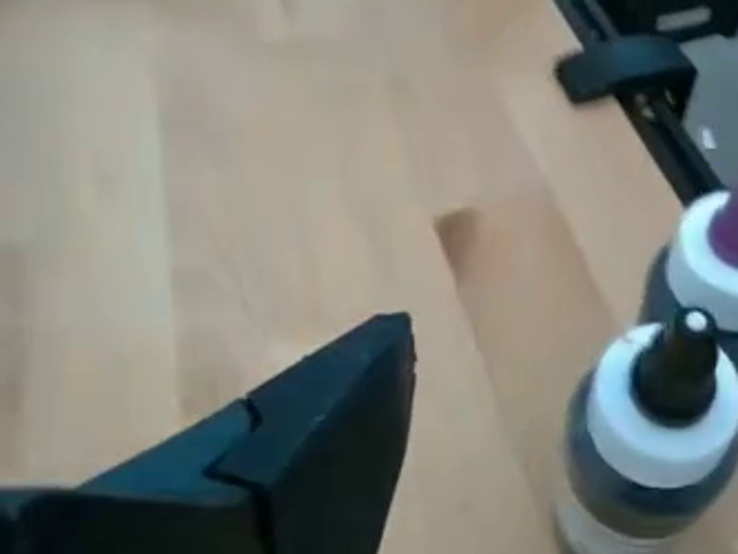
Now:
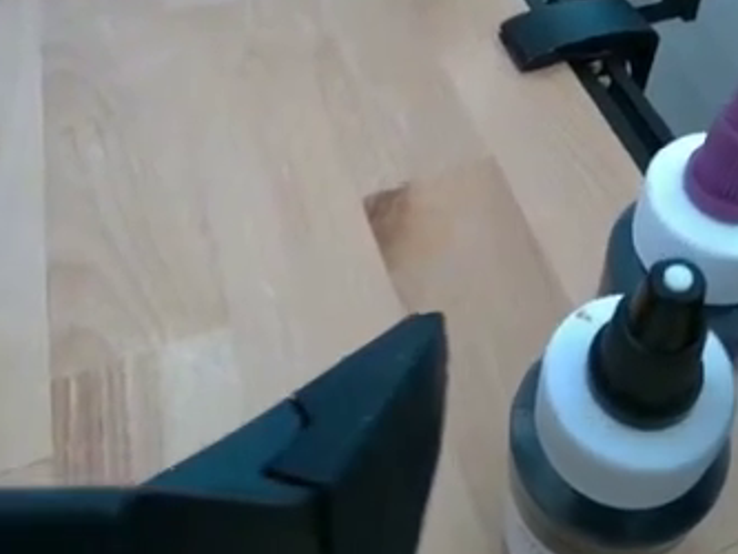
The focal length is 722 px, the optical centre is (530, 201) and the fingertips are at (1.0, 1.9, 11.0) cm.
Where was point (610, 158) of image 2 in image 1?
[652, 187]
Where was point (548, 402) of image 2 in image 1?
[597, 404]
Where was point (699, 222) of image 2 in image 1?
[719, 268]
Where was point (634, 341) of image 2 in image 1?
[665, 362]
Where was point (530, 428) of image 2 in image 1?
[582, 424]
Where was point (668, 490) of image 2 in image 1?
[691, 475]
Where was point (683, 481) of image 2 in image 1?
[703, 468]
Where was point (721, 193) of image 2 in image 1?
[736, 248]
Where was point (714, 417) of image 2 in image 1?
[727, 419]
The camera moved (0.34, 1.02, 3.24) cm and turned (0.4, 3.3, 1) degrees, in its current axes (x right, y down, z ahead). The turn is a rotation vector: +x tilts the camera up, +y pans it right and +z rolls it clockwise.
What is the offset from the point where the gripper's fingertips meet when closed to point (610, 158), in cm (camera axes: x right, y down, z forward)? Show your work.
Match in image 1: (652, 187)
Lens distortion: small
Corrected for the turn = (652, 187) rotated by (-0.4, -3.3, -1) degrees = (609, 190)
Parallax in y = 190 - 158 = 32 px
Pixels from centre = 190 - 201 = -11 px
Depth = (focal length × move down - pixels from centre × move ahead) / parallax = (722 × 1.02 - (-11) × 3.24) / 32 = (736.44 - (-35.64)) / 32 = 772.08 / 32 = 24.1 cm
Right of the camera = (x - centre x) × depth / focal length = (610 - 530) × 24.1 / 722 = 2.7 cm
Down from the camera = (y - centre y) × depth / focal length = (158 - 201) × 24.1 / 722 = -1.4 cm
From the fingertips = (right, down, depth) - fingertips = (2.7, -1.4, 24.1) - (1.0, 1.9, 11.0) = (1.7, -3.3, 13.1) cm
Is that point where the fingertips would close? no
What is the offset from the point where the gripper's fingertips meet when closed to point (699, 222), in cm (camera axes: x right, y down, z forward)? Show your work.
Match in image 1: (719, 268)
Lens distortion: small
Corrected for the turn = (719, 268) rotated by (-0.4, -3.3, -1) degrees = (676, 269)
Parallax in y = 269 - 222 = 47 px
Pixels from centre = 269 - 201 = 68 px
Depth = (focal length × move down - pixels from centre × move ahead) / parallax = (722 × 1.02 - 68 × 3.24) / 47 = (736.44 - 220.32) / 47 = 516.12 / 47 = 11.0 cm
Right of the camera = (x - centre x) × depth / focal length = (699 - 530) × 11.0 / 722 = 2.6 cm
Down from the camera = (y - centre y) × depth / focal length = (222 - 201) × 11.0 / 722 = 0.3 cm
From the fingertips = (right, down, depth) - fingertips = (2.6, 0.3, 11.0) - (1.0, 1.9, 11.0) = (1.6, -1.6, 0.0) cm
Is that point where the fingertips would close? maybe
